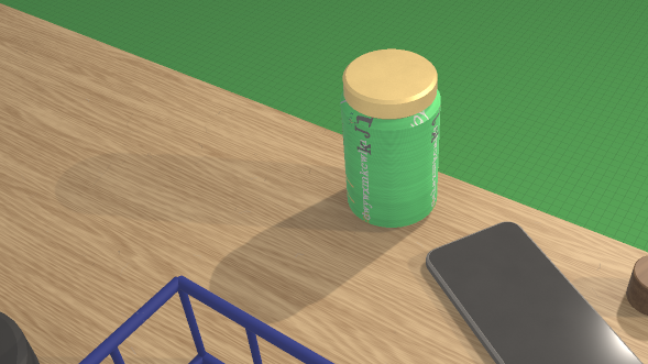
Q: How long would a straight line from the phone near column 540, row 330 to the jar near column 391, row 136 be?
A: Approximately 15.1 cm
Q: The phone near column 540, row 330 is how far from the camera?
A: Approximately 45.5 cm
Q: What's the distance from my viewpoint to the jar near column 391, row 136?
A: Approximately 47.5 cm
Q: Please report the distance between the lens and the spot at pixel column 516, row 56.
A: Approximately 195.6 cm
